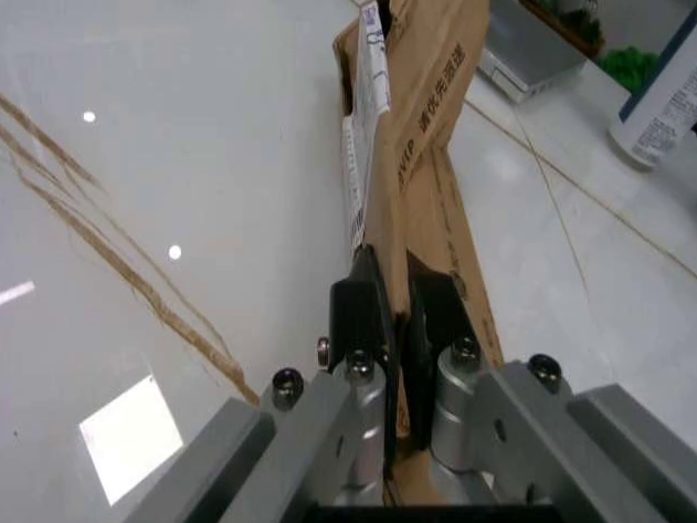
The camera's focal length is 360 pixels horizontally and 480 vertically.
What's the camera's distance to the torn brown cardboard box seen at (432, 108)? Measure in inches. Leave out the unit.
7.6
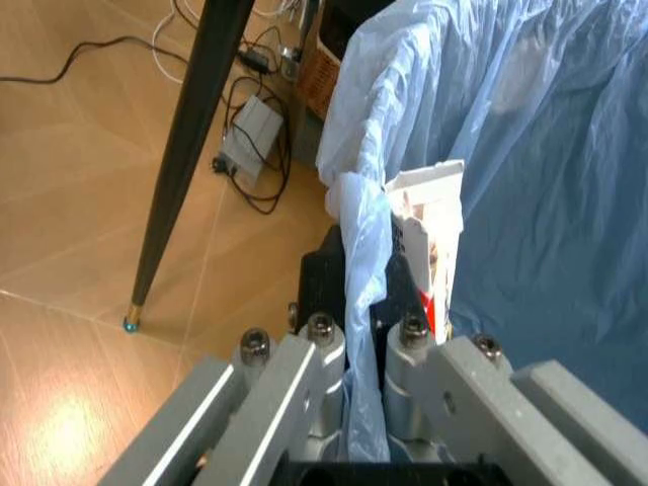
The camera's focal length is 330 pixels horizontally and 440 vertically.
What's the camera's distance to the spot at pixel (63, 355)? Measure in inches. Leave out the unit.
27.0
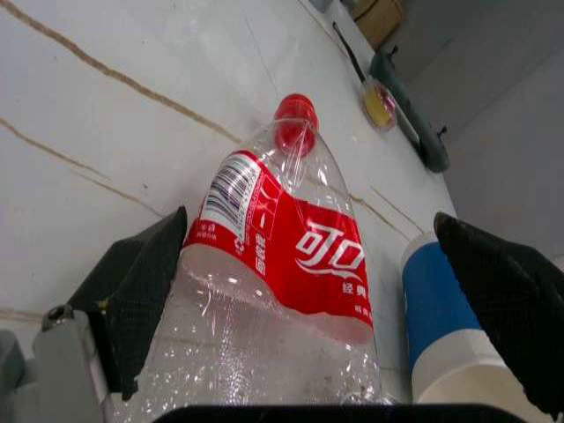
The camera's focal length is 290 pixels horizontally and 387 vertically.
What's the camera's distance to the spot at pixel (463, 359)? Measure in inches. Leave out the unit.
6.6
